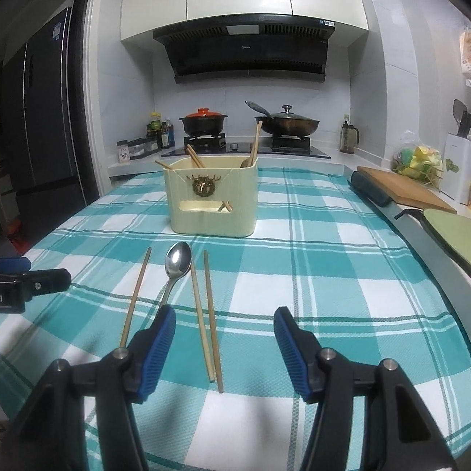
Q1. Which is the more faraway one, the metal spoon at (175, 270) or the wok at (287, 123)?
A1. That's the wok.

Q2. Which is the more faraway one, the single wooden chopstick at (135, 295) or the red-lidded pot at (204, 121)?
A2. That's the red-lidded pot.

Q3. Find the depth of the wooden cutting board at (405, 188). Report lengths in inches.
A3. Close to 16.2 in.

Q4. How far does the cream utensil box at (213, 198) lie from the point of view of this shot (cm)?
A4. It's roughly 36.0 cm from the lens.

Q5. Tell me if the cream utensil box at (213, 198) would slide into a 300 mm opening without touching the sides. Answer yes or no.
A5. Yes.

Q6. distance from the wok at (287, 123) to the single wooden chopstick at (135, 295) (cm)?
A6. 92.0 cm or so.

